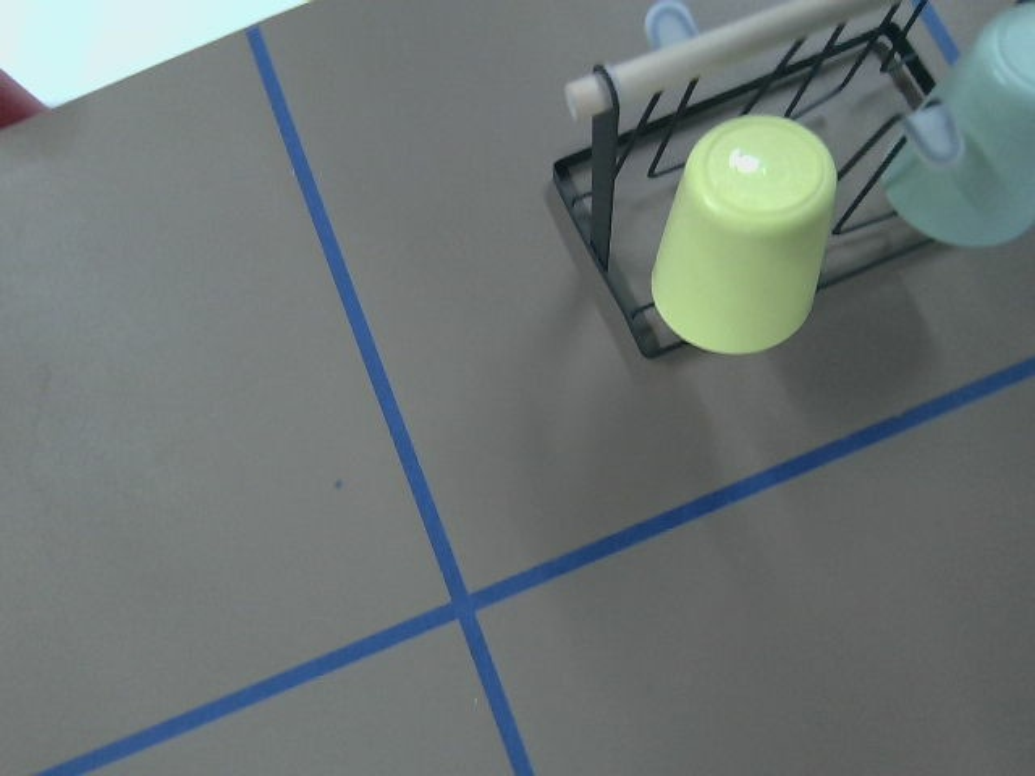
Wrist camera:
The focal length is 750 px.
In this image, the depth of the cup at pixel (735, 275) is roughly 30 cm.
The span of the cup at pixel (735, 275) along its longest direction is 10 cm.
Width-wise, the cup at pixel (735, 275) comes in at 6 cm.
